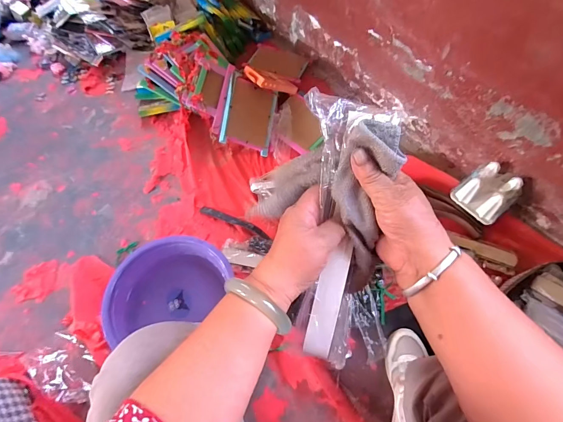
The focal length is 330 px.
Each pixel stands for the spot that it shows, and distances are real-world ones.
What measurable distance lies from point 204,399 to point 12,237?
96.7 cm

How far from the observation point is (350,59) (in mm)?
1066

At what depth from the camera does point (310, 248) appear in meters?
0.29

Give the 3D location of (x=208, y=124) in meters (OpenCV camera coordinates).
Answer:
(-0.218, -0.261, 0.985)

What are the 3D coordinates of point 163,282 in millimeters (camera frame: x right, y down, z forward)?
(-294, 179, 819)

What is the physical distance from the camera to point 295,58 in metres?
1.24

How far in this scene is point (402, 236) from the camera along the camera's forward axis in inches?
11.43

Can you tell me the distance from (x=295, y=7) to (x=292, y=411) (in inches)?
47.57

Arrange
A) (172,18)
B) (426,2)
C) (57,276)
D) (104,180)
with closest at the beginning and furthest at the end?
(426,2) < (57,276) < (104,180) < (172,18)

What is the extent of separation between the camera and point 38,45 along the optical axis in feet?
4.38

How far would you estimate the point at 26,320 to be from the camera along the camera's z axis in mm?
845

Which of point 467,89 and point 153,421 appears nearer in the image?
point 153,421

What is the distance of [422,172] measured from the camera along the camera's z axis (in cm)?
91.5

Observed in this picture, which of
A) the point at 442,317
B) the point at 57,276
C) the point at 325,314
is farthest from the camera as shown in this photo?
the point at 57,276

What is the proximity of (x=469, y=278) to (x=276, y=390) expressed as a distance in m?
0.59

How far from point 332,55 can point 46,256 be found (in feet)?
3.54

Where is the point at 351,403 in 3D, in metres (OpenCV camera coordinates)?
(0.152, 0.416, 0.710)

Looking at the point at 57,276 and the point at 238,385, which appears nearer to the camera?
the point at 238,385

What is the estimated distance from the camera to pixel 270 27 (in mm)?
1321

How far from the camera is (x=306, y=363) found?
0.73 m

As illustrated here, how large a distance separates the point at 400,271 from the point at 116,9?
4.694ft

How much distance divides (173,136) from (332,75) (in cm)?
60.8

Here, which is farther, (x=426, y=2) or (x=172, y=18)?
(x=172, y=18)
